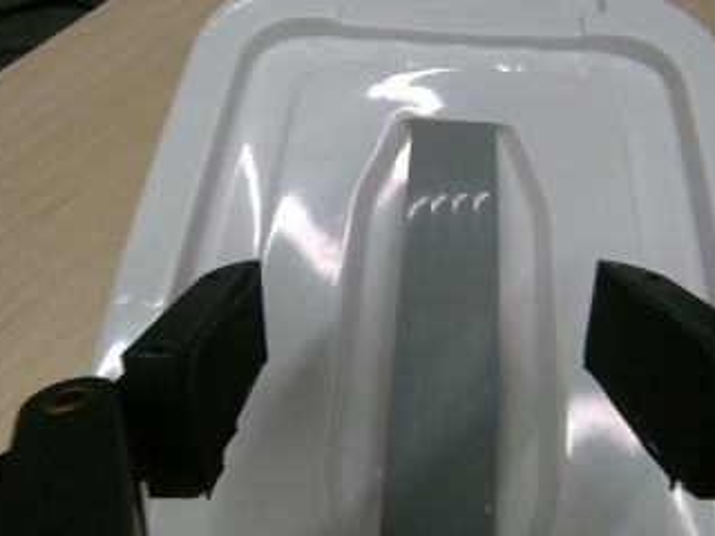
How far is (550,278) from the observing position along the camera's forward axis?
24.9 centimetres

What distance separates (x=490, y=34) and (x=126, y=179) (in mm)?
239

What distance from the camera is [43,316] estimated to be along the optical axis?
0.273m

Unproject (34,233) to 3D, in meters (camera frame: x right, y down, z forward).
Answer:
(-0.187, -0.020, 0.292)

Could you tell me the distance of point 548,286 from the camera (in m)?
0.248

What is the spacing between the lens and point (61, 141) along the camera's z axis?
0.315 meters

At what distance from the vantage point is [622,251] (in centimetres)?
25.2

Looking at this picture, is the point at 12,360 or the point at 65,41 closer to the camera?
the point at 12,360

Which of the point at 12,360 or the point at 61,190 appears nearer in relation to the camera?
the point at 12,360

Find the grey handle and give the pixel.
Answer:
[450,336]

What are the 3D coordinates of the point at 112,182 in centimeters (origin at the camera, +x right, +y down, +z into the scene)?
(-14.7, -5.2, 30.1)

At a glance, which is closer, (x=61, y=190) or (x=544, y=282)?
(x=544, y=282)

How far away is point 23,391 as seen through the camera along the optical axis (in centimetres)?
25.8

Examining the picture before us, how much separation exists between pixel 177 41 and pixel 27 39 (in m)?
1.204

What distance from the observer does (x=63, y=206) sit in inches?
11.69

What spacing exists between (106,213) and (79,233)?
1.8 centimetres

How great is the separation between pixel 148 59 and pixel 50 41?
0.239ft

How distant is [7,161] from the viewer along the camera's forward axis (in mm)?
311
